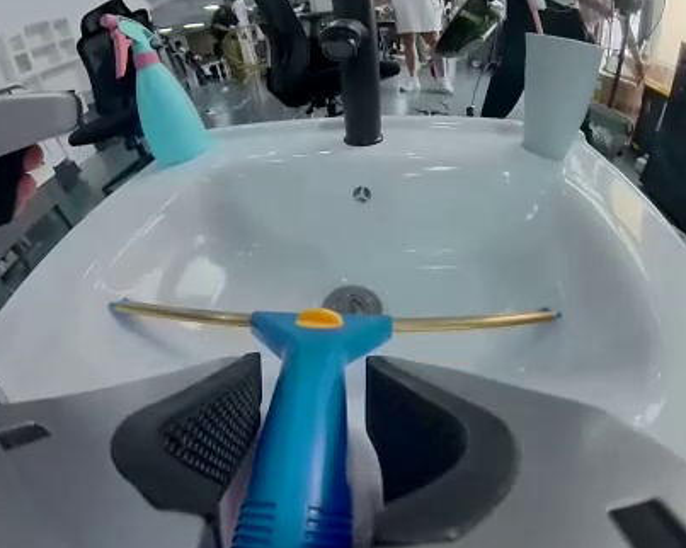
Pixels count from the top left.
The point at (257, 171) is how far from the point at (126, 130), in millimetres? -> about 1415 mm
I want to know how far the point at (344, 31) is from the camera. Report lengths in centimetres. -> about 13.2 cm
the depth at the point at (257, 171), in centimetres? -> about 25.2 cm
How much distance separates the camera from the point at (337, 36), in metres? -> about 0.131 m
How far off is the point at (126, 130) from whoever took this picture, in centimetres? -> about 95.4 cm
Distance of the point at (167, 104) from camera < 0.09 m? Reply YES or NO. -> NO
